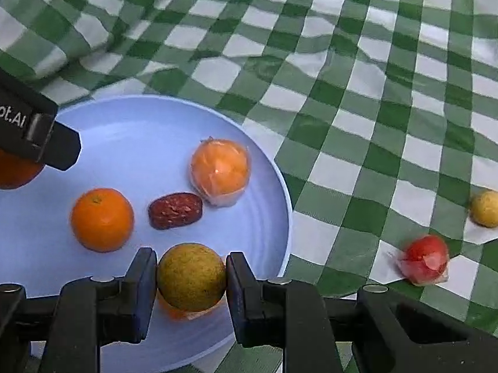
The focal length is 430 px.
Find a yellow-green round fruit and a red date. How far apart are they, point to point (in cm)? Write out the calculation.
Yellow-green round fruit: pixel (192, 277), depth ≈ 12.3 cm
Red date: pixel (174, 210), depth ≈ 25.9 cm
Offset across the image ≈ 1.2 cm
Depth offset = 25.9 − 12.3 = 13.6 cm
Straight-line distance = √(offset across the image² + depth offset²) = √(1.2² + 13.6²) = 13.7 cm
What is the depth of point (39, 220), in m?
0.27
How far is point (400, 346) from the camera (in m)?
0.07
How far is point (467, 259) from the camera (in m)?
0.24
